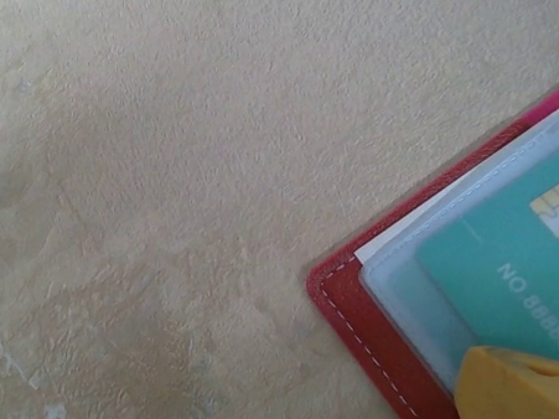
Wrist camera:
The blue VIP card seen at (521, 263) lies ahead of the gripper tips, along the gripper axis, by 0.4 in.
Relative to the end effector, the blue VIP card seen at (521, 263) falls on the right.
